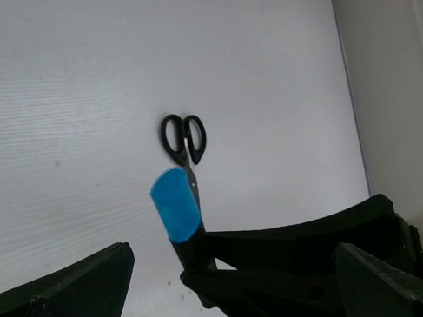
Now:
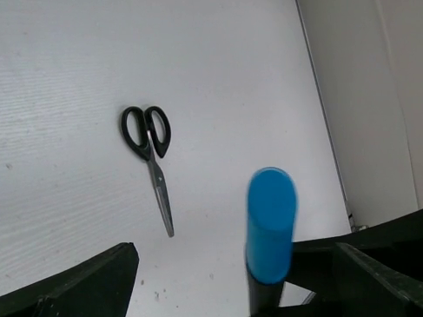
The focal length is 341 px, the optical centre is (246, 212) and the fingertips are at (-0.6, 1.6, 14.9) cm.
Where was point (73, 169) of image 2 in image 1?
[114, 170]
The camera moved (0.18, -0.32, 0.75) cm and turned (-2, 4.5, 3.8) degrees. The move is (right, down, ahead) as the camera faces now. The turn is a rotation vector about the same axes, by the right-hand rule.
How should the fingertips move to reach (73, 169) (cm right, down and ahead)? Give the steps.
Same point in image 1: (114, 170)
Lens distortion: small
With the camera's turn undone = (114, 170) rotated by (2, -4.5, -3.8) degrees = (78, 166)
Disparity in x = 78 - 73 = 5 px, too small to triangulate
Depth ≈ 33.3 cm
Right of the camera ≈ -17.1 cm
Down from the camera ≈ -4.2 cm
From the fingertips = (right, down, depth) - fingertips = (-17.1, -4.2, 33.3) - (-0.6, 1.6, 14.9) = (-16.5, -5.8, 18.4) cm
Would closing now pinch that exact spot? no
